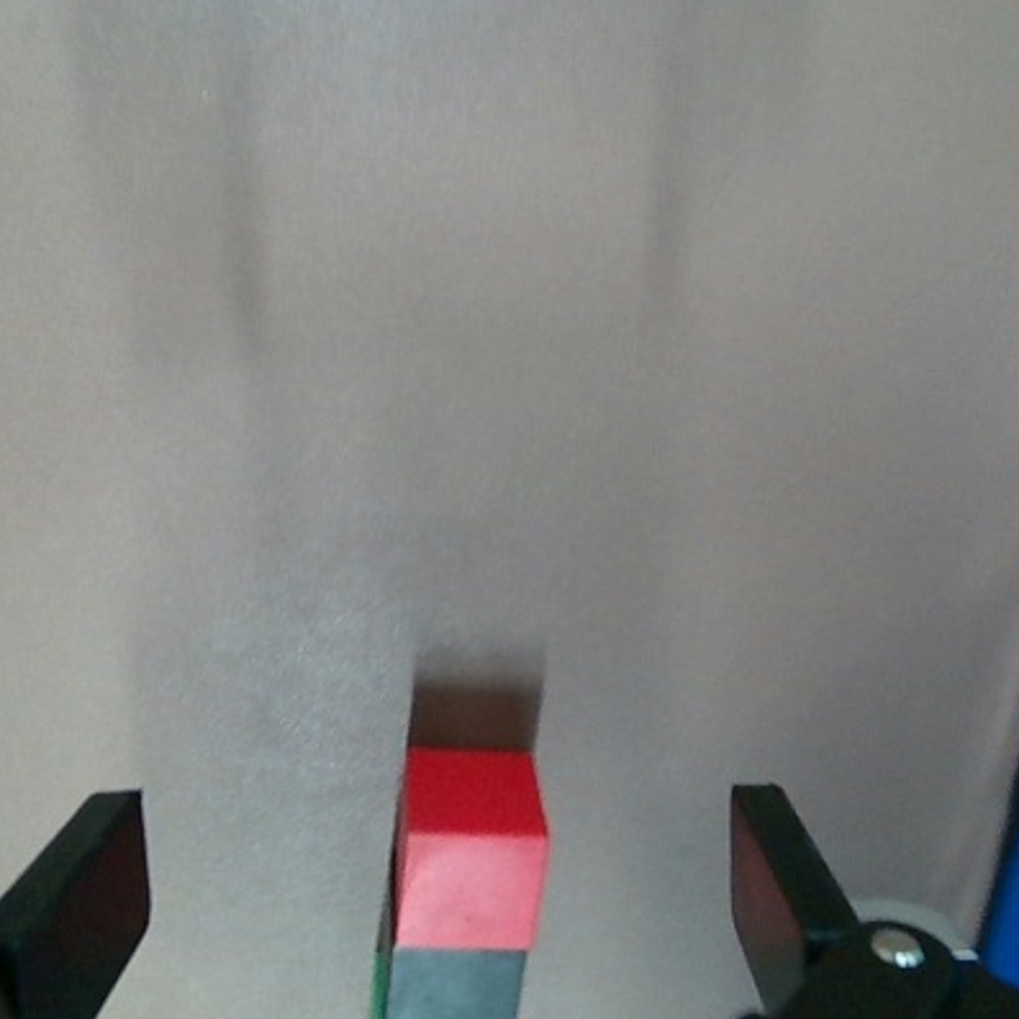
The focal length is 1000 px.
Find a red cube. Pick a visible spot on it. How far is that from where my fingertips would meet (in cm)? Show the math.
Where the fingertips would meet: at (438, 804), depth ≈ 16.4 cm
Red cube: at (473, 838), depth ≈ 23.7 cm
Ahead = object depth - fingertip depth = 23.7 - 16.4 = 7.3 cm
Right of the fingertips ≈ 0.4 cm
Down from the fingertips ≈ 3.5 cm
Distance = sqrt(ahead^2 + right^2 + down^2) = sqrt(7.3^2 + 0.4^2 + 3.5^2) = 8.1 cm
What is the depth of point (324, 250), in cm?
23.0
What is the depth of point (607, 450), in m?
0.251
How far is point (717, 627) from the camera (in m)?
0.270
